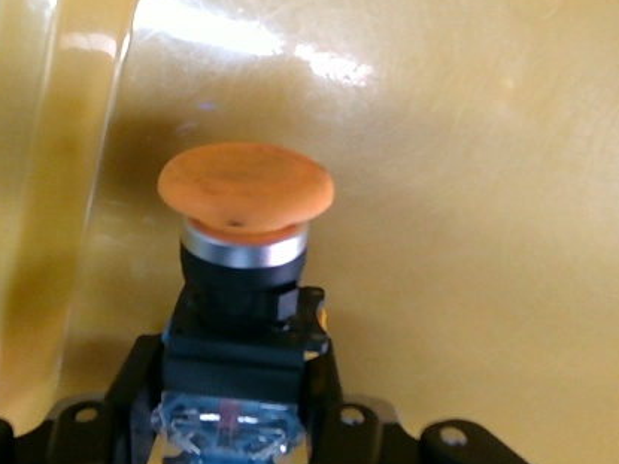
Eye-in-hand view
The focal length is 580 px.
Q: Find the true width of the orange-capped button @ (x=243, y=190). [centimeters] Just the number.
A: 3.8
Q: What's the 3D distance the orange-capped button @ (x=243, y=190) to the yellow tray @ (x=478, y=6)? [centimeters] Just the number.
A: 8.9
